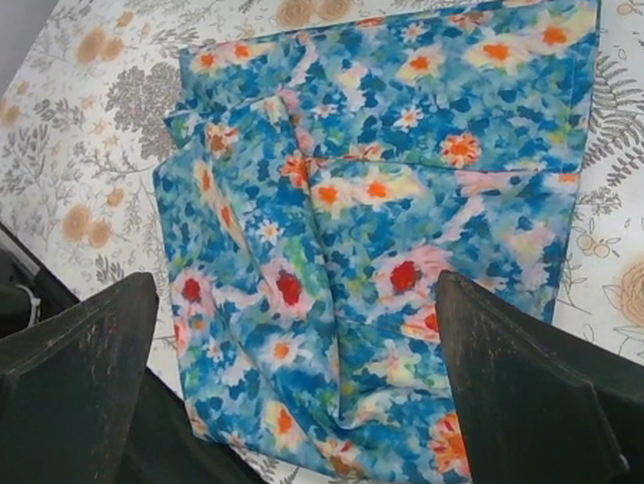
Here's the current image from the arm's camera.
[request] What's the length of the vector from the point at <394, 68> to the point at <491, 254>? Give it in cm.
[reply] 16.6
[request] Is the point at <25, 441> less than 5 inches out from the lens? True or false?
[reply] True.
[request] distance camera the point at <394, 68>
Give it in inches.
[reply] 16.7
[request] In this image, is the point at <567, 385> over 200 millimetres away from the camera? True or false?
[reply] False.
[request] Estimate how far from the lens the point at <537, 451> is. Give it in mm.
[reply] 91
